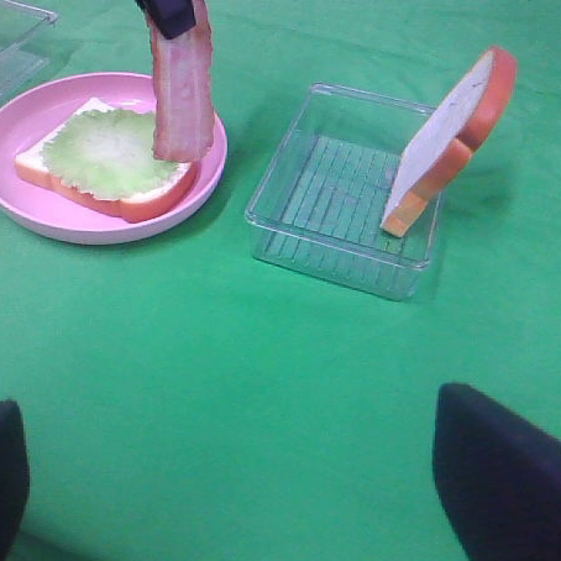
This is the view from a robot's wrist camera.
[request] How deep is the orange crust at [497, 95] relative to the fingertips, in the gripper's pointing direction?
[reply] ~32.2 cm
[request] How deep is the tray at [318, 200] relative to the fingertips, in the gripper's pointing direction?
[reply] ~40.8 cm
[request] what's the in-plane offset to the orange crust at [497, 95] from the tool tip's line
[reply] 18.9 cm right / 3.6 cm up
